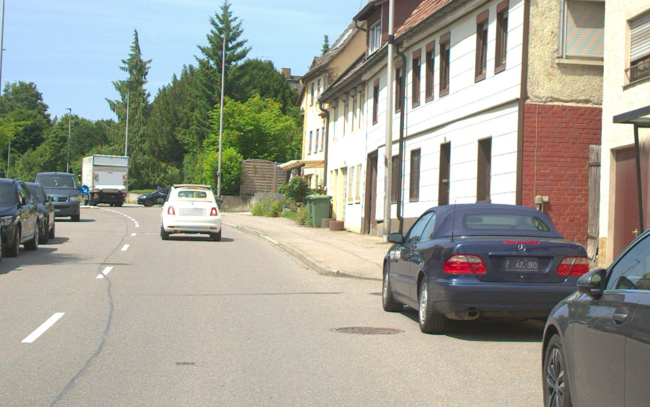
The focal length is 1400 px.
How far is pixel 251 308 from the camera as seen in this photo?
17.3 m

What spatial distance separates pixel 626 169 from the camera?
23409 millimetres

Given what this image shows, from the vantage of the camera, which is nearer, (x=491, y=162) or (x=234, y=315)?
(x=234, y=315)

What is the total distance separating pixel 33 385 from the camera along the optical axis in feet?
34.6

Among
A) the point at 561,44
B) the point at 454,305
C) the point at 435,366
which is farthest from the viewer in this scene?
the point at 561,44

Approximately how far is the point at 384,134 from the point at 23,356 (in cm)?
2850

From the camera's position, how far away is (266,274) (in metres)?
23.7

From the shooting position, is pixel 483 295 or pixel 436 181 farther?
pixel 436 181

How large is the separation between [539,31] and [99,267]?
8.72 m

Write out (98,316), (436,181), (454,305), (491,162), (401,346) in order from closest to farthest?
(401,346) < (454,305) < (98,316) < (491,162) < (436,181)

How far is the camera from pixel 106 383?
1070 centimetres

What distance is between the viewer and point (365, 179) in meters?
44.1

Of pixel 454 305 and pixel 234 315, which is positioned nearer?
pixel 454 305

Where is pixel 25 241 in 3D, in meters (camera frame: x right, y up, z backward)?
(-5.93, -0.74, -27.56)

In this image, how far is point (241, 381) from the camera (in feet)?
35.7

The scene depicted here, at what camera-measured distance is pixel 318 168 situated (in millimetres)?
72291

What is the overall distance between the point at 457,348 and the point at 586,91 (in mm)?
12219

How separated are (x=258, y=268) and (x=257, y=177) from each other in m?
51.9

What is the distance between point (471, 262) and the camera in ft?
45.6

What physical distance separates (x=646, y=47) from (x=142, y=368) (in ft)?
44.3

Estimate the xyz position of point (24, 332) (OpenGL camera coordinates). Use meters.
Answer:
(-3.06, -1.30, -14.13)

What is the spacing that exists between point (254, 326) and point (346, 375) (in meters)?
3.89

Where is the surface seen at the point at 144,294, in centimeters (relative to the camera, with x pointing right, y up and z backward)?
(-246, -123, -1901)
